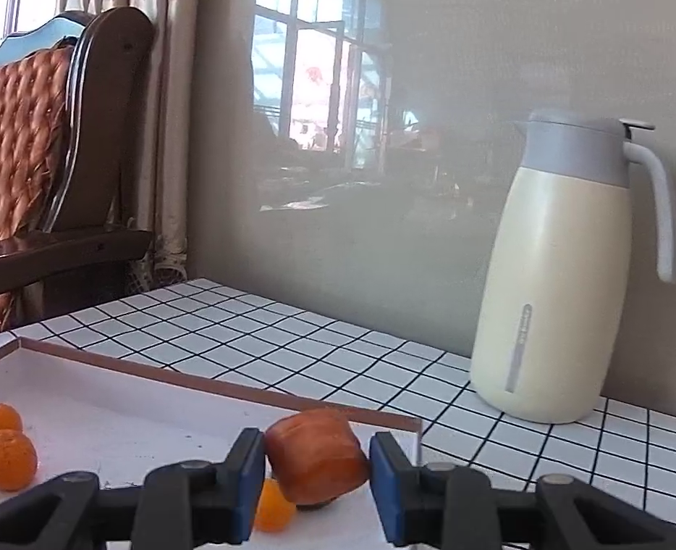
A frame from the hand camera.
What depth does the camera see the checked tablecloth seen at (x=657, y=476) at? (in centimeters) 37.7 centimeters
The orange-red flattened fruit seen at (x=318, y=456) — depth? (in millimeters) 131 millimeters
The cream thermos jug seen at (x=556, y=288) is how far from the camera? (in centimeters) 43.6 centimeters
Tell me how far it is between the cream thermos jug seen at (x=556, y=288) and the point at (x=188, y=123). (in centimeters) 60.1 centimeters
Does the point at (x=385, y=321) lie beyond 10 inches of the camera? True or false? True
